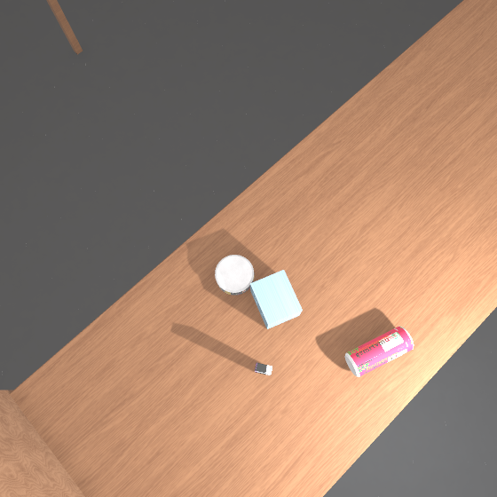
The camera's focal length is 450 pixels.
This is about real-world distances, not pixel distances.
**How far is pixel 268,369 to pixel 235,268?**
23.0 cm.

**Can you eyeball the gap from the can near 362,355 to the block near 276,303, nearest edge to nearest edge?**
12.2 cm.

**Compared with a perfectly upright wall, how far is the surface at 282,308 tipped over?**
90°.

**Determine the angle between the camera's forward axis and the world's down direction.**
17°.

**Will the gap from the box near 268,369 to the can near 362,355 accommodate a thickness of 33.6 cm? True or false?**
False.

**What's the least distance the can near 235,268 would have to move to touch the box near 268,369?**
15.3 cm.

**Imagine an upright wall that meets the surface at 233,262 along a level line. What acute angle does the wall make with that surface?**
90°.

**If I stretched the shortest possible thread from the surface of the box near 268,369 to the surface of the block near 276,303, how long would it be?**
7.7 cm.

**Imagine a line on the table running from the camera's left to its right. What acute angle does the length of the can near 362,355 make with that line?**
26°.

